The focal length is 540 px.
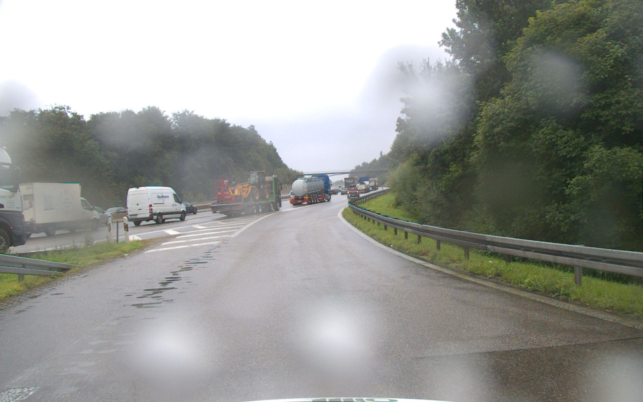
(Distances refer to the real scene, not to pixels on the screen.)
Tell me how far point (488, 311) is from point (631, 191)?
734cm

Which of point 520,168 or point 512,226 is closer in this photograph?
point 520,168

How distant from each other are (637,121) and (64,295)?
12416 millimetres

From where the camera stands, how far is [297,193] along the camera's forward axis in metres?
66.4

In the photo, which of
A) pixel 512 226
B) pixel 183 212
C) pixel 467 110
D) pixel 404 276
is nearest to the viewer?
pixel 404 276

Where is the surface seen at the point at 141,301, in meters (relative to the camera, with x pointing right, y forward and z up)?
(-2.94, 8.58, -1.56)

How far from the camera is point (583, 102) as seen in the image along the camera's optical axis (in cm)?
1250

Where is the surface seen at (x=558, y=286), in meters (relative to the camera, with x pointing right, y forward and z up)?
(3.56, 8.33, -1.31)

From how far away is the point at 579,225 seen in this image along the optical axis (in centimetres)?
1347

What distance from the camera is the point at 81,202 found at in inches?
1415

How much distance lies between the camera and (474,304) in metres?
7.69

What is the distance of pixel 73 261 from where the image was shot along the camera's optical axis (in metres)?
13.9

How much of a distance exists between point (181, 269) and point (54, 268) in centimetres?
275

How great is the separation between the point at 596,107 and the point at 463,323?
8.11 meters

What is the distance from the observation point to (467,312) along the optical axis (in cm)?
727

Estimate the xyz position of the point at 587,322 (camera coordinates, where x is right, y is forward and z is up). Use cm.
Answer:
(312, 647, -143)

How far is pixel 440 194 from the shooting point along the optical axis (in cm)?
2740

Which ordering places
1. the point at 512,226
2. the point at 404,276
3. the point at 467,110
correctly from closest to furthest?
the point at 404,276, the point at 512,226, the point at 467,110

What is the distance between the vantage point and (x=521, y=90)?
50.6ft

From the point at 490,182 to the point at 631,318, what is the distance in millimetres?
8170

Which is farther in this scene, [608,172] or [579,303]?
[608,172]

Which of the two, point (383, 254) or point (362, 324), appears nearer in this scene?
point (362, 324)

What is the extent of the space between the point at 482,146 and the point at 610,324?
921 cm
